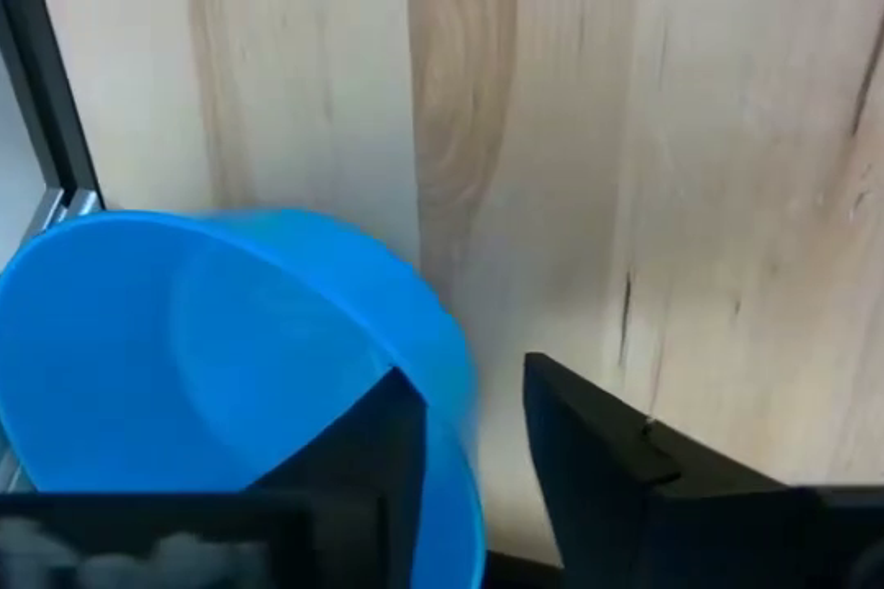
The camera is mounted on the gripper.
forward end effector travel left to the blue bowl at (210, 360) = 4.8 centimetres.
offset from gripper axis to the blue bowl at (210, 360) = 7.9 centimetres left; 2.1 centimetres down.
